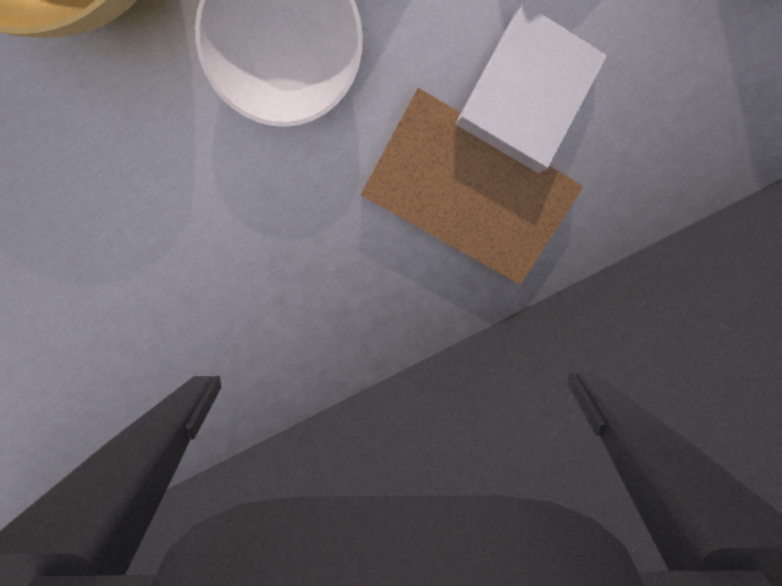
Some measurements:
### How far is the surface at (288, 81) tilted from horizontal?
roughly 1°

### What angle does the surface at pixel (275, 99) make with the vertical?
roughly 46°

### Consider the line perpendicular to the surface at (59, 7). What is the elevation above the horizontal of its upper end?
roughly 42°

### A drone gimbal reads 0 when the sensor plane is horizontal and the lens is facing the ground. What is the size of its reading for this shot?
roughly 15°

